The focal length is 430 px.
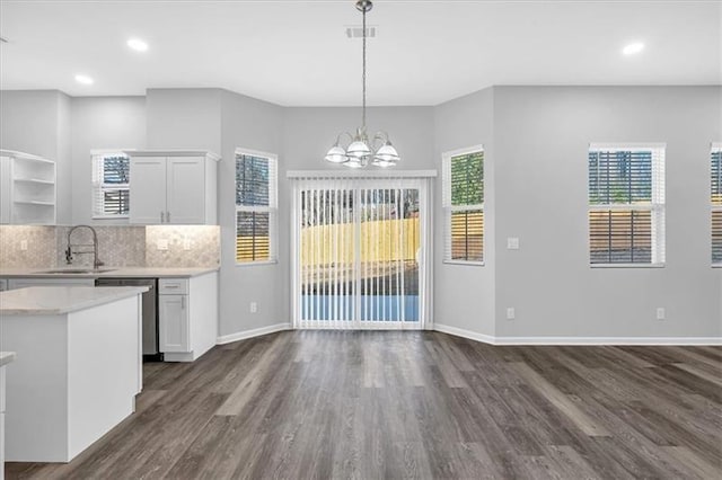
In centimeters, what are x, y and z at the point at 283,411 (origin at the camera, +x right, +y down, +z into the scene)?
(-57, 127, 316)

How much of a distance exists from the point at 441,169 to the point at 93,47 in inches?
162

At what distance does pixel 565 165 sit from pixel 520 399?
2991mm

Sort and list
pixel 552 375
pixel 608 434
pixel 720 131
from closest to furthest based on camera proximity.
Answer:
pixel 608 434 → pixel 552 375 → pixel 720 131

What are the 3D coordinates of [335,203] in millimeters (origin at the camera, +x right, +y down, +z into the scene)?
(-350, -505, 5902)

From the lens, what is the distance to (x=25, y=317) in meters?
2.41

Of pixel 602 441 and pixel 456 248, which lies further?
pixel 456 248

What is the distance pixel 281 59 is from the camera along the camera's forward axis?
4375 millimetres

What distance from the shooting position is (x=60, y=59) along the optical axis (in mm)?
4410

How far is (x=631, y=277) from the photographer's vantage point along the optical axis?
16.7 feet

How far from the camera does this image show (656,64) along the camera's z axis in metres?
4.54

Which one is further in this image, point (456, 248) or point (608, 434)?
point (456, 248)

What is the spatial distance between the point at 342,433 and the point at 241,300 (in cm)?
297

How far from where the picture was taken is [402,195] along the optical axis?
5.90 metres

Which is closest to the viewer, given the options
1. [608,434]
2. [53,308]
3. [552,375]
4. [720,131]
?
[53,308]

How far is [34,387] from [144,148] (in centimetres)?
367

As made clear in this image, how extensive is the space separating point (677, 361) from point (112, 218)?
661 cm

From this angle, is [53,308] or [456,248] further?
[456,248]

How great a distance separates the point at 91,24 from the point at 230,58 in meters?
1.19

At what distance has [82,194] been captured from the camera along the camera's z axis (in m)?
5.38

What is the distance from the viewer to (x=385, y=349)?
486 centimetres

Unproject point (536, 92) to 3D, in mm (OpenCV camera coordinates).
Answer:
(2101, -1764, 5133)

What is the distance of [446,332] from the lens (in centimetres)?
567
